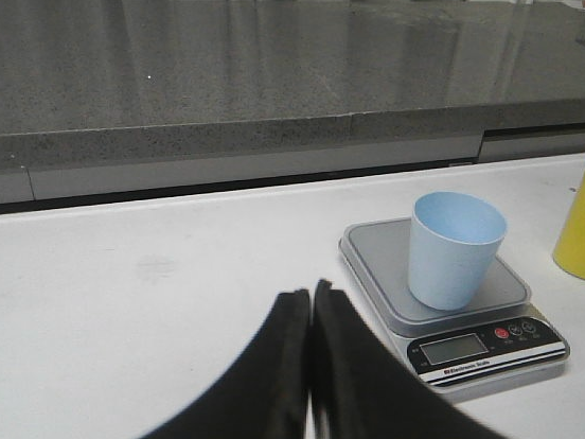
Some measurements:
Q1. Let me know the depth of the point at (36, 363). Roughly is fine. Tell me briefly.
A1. 0.43 m, roughly.

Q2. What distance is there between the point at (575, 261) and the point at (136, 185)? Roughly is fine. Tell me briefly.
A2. About 0.50 m, straight-line.

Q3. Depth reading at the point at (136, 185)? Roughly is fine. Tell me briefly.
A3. Approximately 0.63 m.

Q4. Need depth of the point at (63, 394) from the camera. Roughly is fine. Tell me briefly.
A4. Roughly 0.41 m from the viewpoint.

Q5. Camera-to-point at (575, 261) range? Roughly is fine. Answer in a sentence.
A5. It's roughly 0.54 m from the lens.

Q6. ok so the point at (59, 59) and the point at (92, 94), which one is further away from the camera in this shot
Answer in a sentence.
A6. It's the point at (59, 59).

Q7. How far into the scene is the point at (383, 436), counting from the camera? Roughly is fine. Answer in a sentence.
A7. I'd estimate 0.06 m.

